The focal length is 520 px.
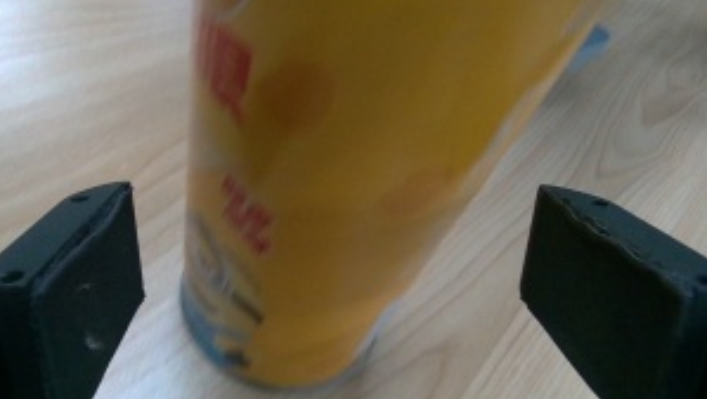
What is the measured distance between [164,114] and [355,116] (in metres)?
0.16

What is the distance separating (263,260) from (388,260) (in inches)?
1.07

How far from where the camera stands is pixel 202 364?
0.15 m

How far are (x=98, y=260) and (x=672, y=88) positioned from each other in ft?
1.21

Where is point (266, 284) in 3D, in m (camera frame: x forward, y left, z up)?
(0.114, 0.020, -0.019)

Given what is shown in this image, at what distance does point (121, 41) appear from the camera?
0.24 meters

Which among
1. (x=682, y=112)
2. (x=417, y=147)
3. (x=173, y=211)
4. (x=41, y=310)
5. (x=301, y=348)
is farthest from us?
(x=682, y=112)

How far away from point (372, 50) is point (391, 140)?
0.65 inches

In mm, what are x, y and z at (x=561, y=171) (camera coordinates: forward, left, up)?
(260, -100, 13)

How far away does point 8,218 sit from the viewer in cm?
16.4

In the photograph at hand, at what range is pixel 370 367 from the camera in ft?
0.54

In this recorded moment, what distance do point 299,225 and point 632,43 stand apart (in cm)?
36.2

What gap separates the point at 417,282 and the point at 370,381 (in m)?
0.04

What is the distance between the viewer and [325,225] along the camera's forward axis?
0.10 m

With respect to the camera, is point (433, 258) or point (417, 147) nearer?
point (417, 147)

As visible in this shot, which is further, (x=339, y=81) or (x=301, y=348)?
(x=301, y=348)

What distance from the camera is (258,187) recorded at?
0.316 feet

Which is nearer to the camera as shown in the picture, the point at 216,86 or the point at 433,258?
the point at 216,86

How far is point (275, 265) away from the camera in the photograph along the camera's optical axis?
109 millimetres

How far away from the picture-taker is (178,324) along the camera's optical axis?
157mm

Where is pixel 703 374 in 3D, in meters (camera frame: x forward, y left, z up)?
(0.075, -0.048, -0.024)

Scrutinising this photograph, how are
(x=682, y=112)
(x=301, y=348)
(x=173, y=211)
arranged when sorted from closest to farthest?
1. (x=301, y=348)
2. (x=173, y=211)
3. (x=682, y=112)

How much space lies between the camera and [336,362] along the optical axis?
0.15 metres
